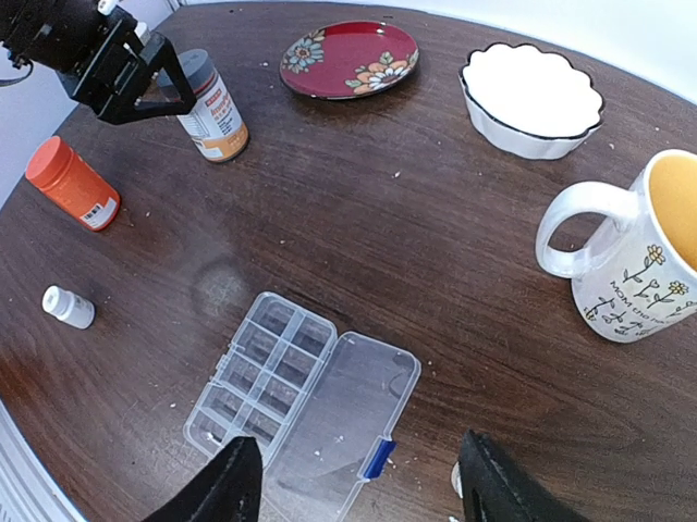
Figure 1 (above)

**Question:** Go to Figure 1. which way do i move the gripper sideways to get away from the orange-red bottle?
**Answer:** Right.

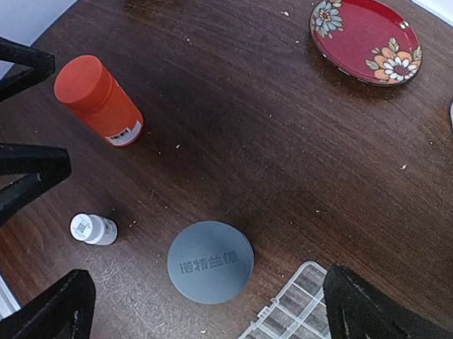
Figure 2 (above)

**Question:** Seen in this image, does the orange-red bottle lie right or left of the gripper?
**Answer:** Left.

